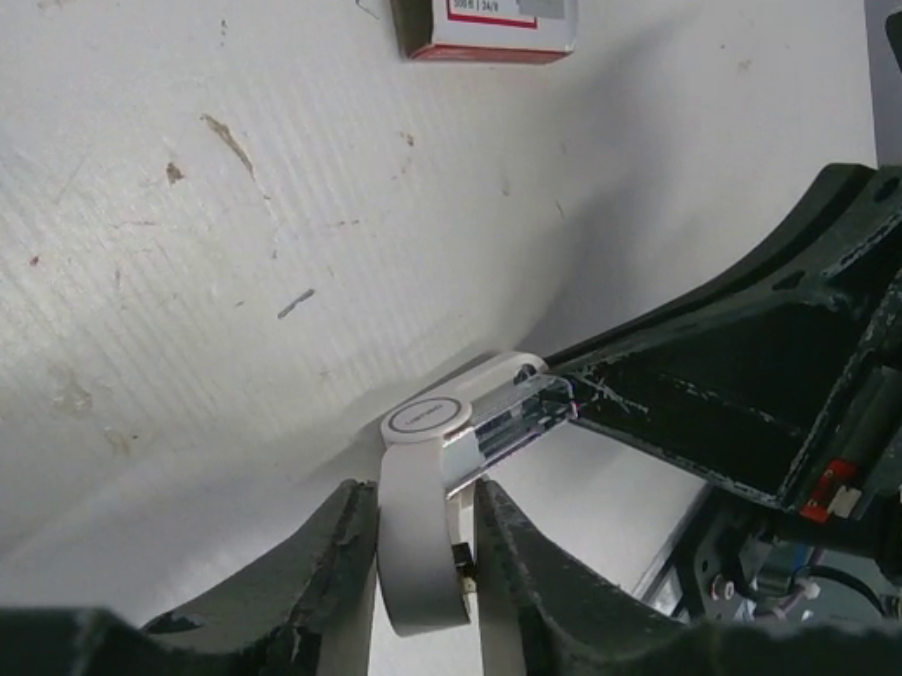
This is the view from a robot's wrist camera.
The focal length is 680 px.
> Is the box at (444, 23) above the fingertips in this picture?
Yes.
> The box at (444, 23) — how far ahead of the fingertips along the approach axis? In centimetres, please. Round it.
Roughly 11cm.
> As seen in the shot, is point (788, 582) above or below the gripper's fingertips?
Below.
